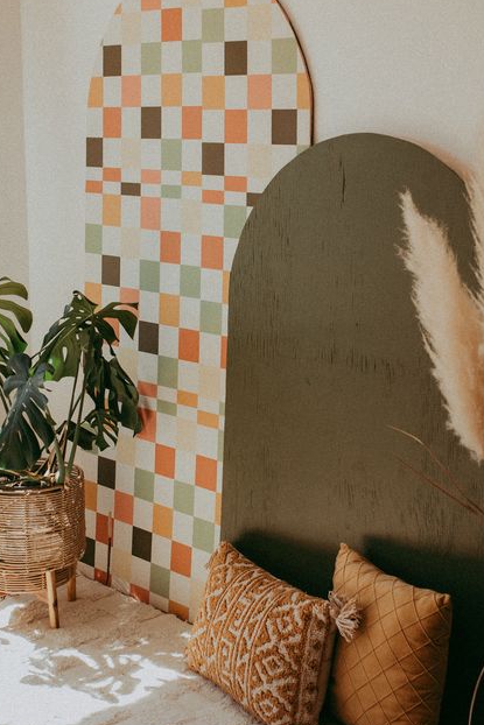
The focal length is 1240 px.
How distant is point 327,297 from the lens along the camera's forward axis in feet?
9.96

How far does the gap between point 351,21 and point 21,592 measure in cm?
177

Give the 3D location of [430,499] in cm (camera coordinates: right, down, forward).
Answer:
(44, 32, 288)

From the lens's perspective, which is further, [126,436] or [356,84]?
[126,436]

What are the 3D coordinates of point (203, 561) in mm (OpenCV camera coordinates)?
(-109, 562, 3519)

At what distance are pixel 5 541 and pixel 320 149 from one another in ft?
4.49

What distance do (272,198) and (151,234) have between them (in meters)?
0.54

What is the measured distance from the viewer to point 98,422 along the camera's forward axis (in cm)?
346

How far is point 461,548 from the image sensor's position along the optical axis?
2839mm

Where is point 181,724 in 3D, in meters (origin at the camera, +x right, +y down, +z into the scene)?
(-0.15, 0.87, 2.98)

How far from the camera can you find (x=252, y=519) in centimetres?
328

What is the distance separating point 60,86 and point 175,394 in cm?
105

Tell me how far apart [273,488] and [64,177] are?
4.16 ft

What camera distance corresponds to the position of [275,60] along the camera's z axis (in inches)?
123

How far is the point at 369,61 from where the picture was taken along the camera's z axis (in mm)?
2945

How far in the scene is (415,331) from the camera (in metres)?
2.87

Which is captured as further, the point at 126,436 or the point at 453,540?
the point at 126,436

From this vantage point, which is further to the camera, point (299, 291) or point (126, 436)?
point (126, 436)

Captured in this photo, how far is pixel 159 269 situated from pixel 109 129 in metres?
0.46

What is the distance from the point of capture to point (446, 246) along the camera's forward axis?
2.44 metres

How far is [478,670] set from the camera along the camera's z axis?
2843 mm
